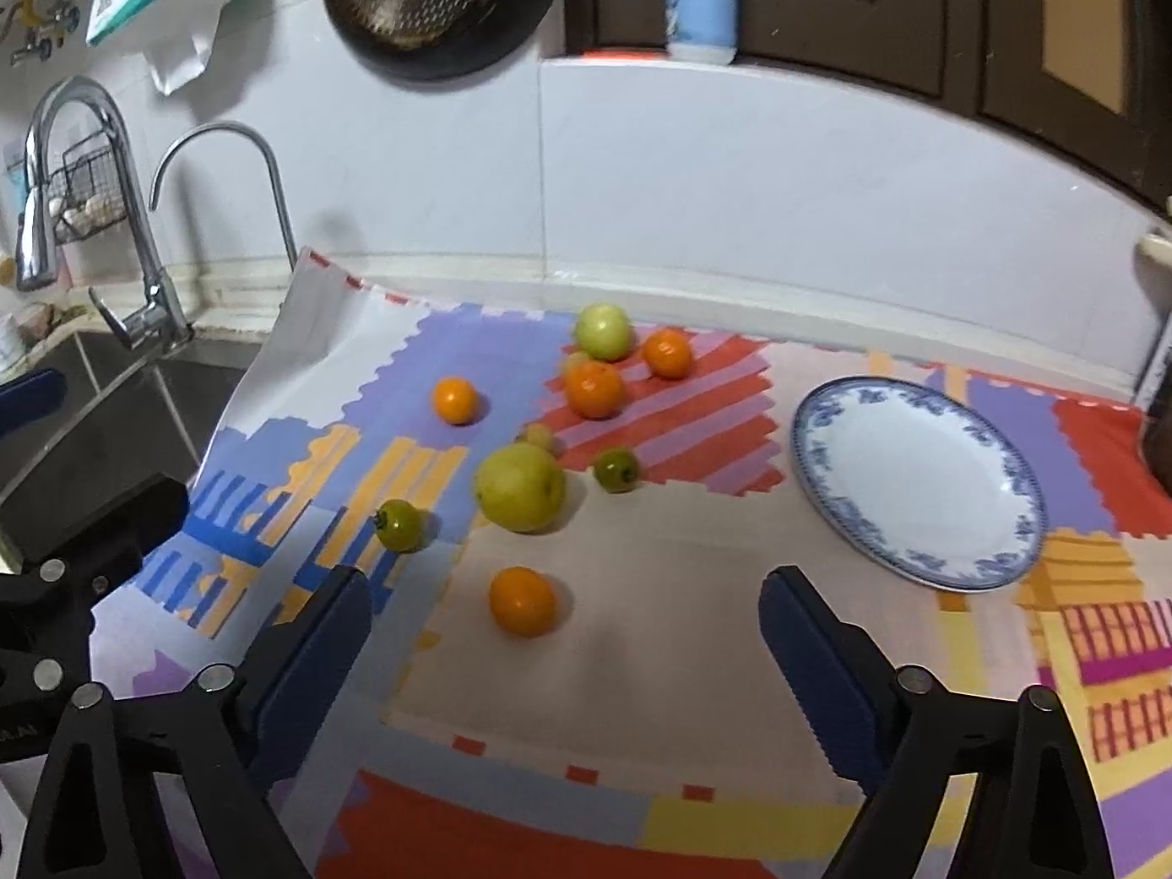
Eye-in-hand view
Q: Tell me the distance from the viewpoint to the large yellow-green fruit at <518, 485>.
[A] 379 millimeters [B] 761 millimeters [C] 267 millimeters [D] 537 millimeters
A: [C]
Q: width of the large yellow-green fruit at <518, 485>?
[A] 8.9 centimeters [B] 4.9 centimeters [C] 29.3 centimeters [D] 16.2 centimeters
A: [B]
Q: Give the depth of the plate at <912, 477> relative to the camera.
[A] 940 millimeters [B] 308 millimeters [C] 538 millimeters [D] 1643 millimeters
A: [B]
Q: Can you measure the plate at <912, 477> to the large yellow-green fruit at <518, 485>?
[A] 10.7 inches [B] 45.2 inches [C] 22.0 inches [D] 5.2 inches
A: [A]
